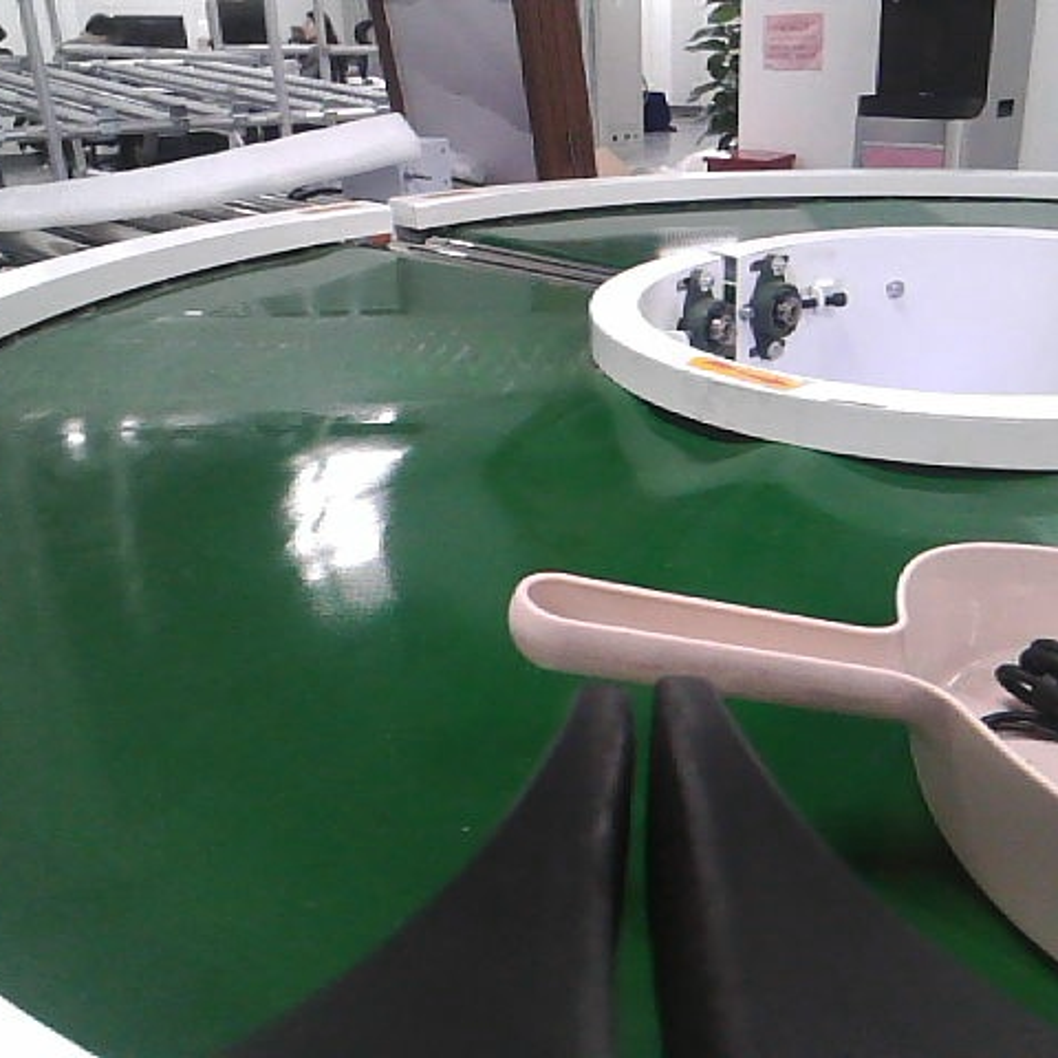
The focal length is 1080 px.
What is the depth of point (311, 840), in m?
0.348
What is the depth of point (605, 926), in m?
0.083
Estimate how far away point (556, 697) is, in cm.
42.2
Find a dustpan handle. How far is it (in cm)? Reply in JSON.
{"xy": [580, 627], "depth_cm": 29.4}
